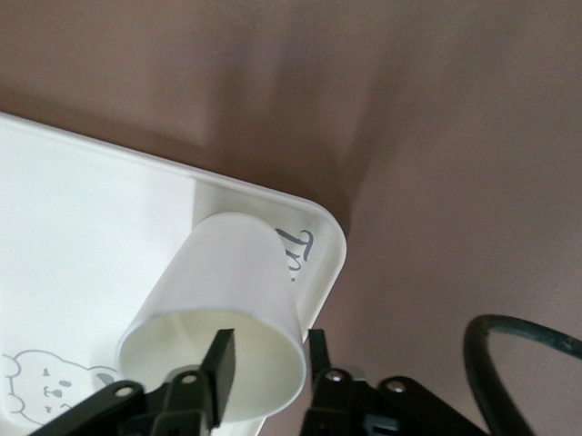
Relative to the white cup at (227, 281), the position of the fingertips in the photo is lower.
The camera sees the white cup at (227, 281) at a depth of 5.4 in.
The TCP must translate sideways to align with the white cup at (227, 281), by 0.6 in to the left.
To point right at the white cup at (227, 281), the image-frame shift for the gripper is up.
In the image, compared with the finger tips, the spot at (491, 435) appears lower.
